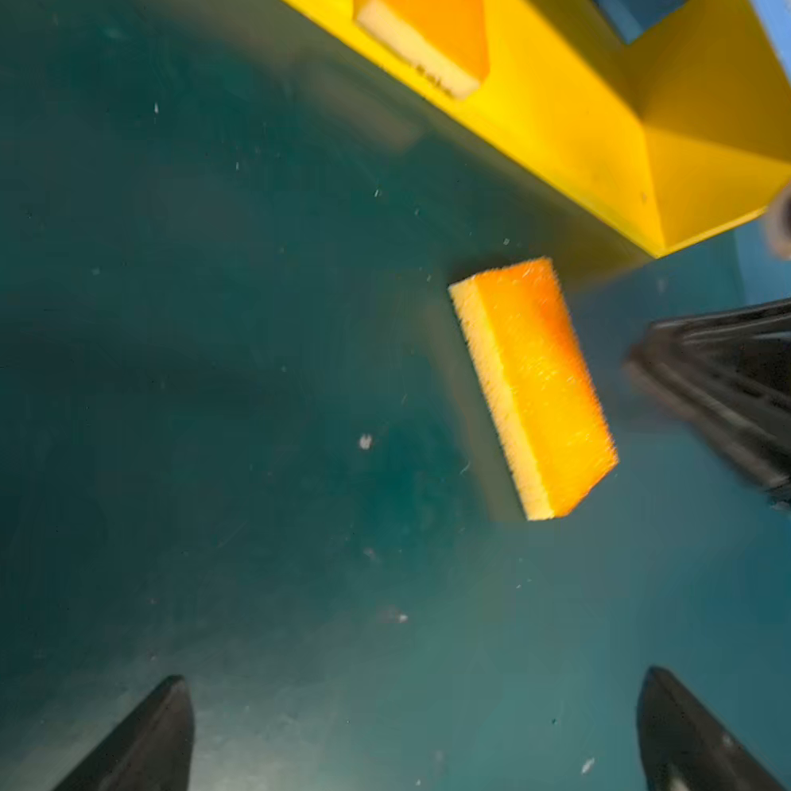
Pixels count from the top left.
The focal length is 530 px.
What distance separates the orange sponge from the camera? In mm, please. Use a full sentence.
The orange sponge is at a depth of 248 millimeters.
Compute the real length of the orange sponge. In mm, please. Use a full sentence.
The span of the orange sponge along its longest direction is 111 millimeters.
